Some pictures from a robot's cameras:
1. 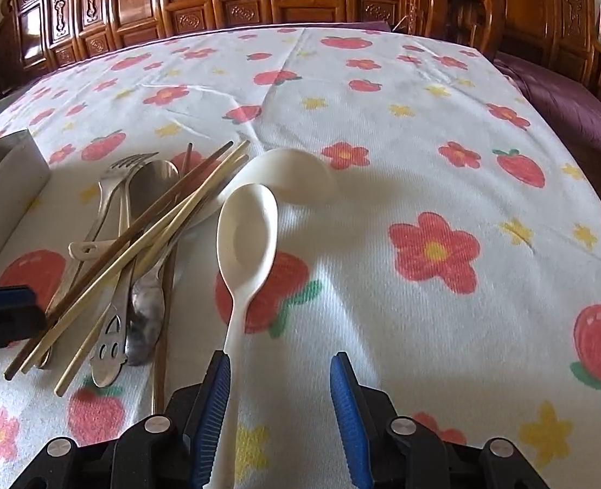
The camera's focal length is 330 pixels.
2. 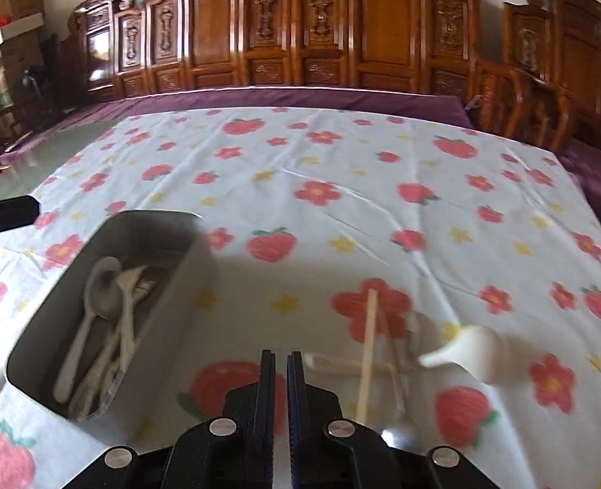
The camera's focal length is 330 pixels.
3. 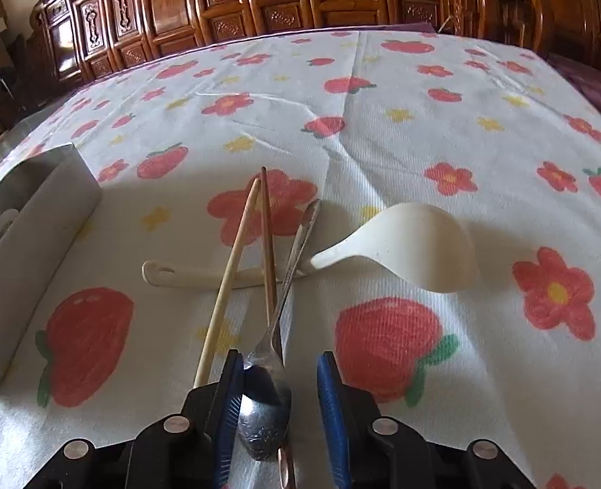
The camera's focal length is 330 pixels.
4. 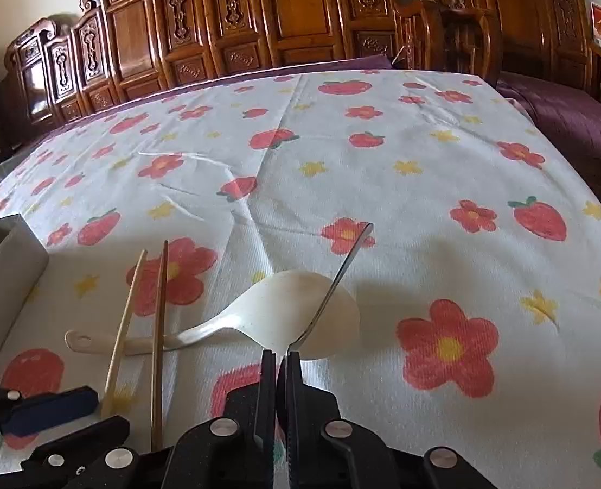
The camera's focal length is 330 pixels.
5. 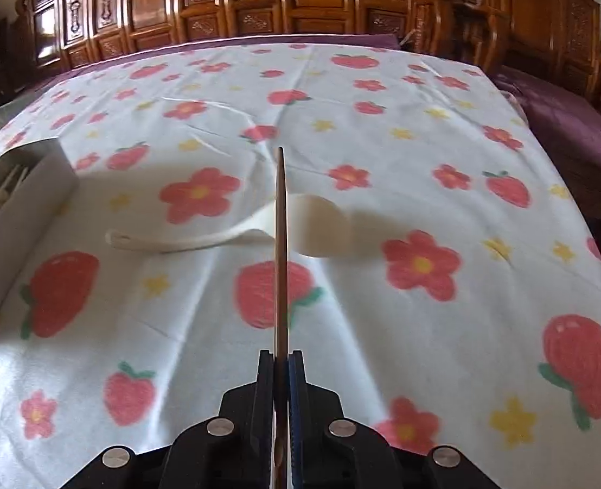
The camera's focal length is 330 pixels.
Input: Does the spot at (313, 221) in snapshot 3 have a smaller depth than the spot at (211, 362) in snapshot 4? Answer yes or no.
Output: no
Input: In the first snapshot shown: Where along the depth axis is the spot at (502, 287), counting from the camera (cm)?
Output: 16 centimeters
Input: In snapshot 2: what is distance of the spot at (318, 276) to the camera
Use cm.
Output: 31 centimeters
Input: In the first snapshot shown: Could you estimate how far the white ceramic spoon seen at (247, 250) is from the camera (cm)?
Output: 17 centimeters
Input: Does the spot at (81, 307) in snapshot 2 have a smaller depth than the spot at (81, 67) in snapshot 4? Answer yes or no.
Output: yes
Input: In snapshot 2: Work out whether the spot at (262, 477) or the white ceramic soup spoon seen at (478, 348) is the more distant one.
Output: the white ceramic soup spoon seen at (478, 348)
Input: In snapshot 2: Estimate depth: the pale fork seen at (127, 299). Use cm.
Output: 26 centimeters
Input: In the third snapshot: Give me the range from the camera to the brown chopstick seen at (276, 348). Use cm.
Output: 13 centimeters
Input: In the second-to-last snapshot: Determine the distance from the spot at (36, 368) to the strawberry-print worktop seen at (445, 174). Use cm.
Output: 35 centimeters
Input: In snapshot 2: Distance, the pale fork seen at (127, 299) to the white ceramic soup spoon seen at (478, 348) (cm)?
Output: 29 centimeters
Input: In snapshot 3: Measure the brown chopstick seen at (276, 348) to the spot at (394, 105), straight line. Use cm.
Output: 24 centimeters
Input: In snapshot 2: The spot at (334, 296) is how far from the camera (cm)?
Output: 29 centimeters
